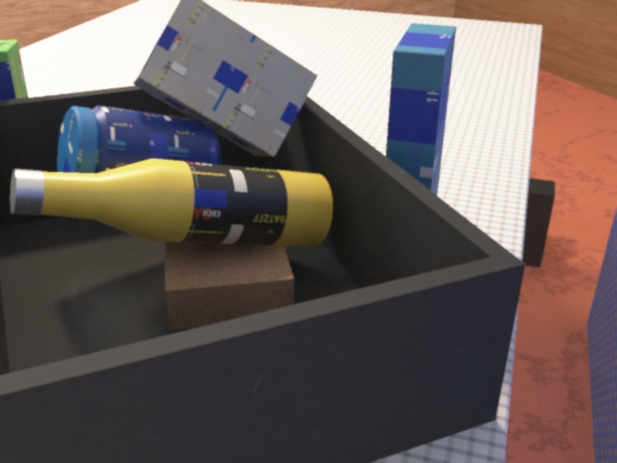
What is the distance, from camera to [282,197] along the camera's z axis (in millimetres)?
541

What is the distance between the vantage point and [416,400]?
421mm

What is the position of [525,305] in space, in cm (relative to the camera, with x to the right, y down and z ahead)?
(53.7, 18.2, 176.1)

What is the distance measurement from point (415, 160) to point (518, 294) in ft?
0.564

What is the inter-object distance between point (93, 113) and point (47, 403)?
27.9 centimetres

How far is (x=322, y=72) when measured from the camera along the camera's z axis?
1114 millimetres

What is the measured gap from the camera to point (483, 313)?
0.409m

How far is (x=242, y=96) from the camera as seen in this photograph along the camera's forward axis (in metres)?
0.575

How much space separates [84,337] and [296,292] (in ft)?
0.551

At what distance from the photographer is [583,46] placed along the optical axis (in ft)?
10.587

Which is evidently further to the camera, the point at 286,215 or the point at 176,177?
the point at 286,215

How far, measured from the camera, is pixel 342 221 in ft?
1.962

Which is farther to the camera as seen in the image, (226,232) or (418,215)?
(226,232)

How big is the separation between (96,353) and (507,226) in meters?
0.466

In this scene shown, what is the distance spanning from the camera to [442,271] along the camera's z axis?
0.396m

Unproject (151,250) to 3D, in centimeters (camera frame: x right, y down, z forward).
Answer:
(-14.0, 1.7, 63.8)

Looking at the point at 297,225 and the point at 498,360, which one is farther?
the point at 297,225
